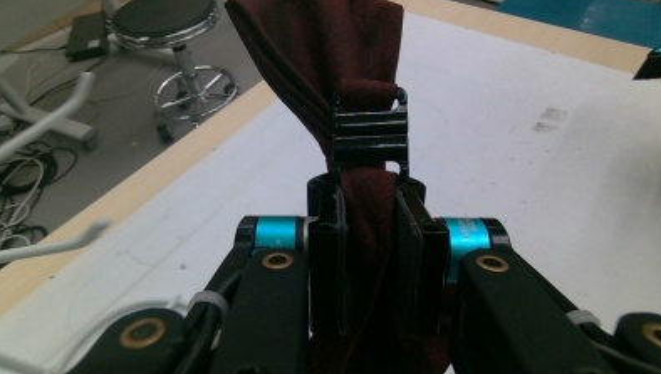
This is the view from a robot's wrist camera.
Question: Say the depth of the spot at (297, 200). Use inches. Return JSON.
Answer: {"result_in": 14.6}

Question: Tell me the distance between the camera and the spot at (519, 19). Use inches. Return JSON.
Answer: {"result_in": 23.2}

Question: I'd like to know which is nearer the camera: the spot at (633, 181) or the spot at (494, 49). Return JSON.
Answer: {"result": "spot at (633, 181)"}

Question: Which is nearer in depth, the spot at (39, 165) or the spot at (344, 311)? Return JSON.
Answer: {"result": "spot at (344, 311)"}

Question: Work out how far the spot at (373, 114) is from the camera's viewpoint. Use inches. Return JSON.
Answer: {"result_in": 4.1}

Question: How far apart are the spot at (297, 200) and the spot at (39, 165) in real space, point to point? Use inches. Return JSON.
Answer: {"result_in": 59.0}

